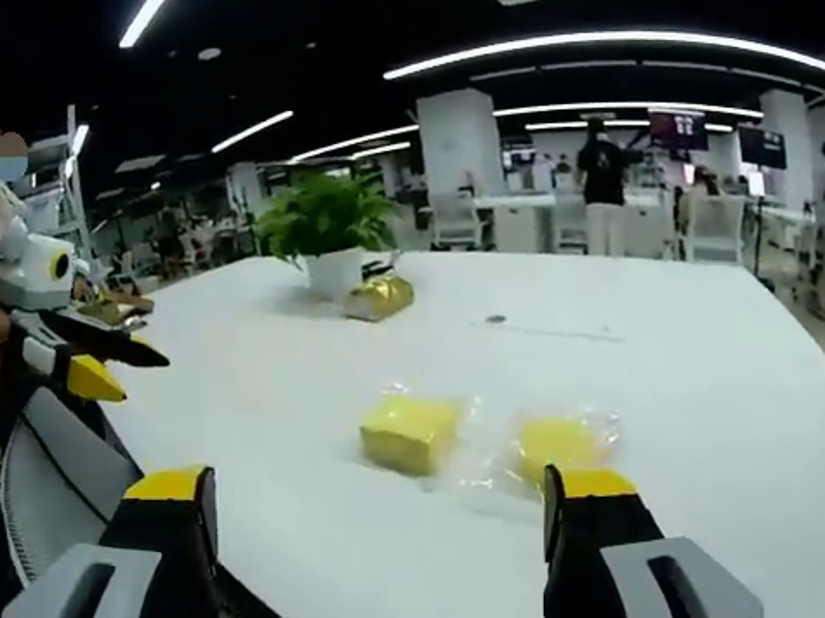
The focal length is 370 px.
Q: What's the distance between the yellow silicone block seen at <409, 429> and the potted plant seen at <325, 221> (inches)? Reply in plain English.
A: They're about 22.6 in apart.
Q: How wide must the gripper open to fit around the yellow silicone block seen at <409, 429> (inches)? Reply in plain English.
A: It measures about 3.7 in.
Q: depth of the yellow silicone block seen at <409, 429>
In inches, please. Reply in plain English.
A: The yellow silicone block seen at <409, 429> sits about 13.9 in away.
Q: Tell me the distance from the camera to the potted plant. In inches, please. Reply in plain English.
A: Roughly 31.7 in from the viewpoint.
